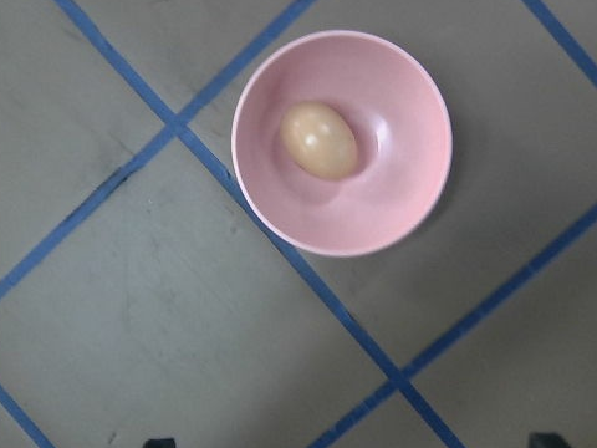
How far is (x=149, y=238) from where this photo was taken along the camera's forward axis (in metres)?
0.416

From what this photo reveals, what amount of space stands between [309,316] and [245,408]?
0.265 feet

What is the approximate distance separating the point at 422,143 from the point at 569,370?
18.2cm

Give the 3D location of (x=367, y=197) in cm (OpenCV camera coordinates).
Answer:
(4.7, -1.8, 39.2)

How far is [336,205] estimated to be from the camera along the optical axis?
0.394 metres

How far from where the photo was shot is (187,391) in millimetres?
413

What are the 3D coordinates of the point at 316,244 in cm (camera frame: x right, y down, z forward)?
(1.2, 1.4, 38.9)

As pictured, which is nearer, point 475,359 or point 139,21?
point 475,359

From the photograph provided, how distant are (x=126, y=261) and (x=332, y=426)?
0.189m

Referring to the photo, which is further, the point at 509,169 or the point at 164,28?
the point at 164,28

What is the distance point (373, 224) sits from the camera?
0.391 m

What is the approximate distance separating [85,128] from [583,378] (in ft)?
1.279

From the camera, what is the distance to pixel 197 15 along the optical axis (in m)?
0.412

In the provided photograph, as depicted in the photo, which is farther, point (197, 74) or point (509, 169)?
point (197, 74)

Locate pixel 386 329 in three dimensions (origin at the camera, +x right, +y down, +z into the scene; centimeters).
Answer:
(6.1, 7.3, 39.6)

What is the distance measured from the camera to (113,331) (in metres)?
0.419

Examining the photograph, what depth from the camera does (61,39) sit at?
1.388ft

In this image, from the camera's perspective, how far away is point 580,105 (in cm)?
38.2

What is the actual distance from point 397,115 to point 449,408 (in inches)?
7.98

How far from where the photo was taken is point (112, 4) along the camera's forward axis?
16.49 inches

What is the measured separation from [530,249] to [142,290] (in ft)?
0.895
